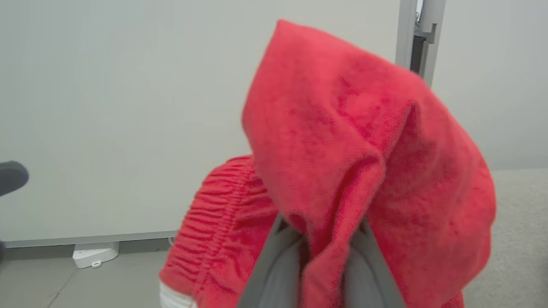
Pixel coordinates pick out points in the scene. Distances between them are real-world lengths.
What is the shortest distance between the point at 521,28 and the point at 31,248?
1.232 metres

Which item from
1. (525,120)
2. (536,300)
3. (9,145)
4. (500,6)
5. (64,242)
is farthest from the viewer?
(64,242)

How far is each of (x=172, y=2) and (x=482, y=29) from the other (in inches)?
20.65

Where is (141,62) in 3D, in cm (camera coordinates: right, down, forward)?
(-22.3, -15.5, 57.4)

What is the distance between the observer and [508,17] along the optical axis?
0.493 meters

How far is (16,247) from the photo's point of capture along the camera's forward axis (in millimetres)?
881

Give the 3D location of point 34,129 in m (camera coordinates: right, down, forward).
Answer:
(-0.445, -0.044, 0.646)

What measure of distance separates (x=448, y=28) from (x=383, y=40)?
11.9 cm

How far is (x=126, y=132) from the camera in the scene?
2.093 ft

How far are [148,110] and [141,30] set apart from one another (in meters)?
0.138

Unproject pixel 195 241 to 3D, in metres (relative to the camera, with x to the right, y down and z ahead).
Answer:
(-0.026, 0.029, 0.108)

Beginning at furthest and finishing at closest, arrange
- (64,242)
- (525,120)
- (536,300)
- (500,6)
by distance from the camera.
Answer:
(64,242) > (525,120) > (500,6) > (536,300)

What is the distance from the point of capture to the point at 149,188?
69.9 cm

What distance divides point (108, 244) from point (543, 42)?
3.393 ft

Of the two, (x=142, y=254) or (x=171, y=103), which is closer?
(x=171, y=103)

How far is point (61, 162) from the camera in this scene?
0.677 m

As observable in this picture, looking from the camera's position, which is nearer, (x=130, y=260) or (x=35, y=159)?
(x=35, y=159)

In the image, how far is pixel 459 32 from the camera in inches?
20.23

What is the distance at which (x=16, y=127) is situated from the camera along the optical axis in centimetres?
64.4

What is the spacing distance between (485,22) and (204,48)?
1.612ft

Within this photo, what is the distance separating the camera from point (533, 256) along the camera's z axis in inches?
9.06

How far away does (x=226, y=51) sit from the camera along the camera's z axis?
555mm

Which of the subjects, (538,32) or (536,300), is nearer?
(536,300)
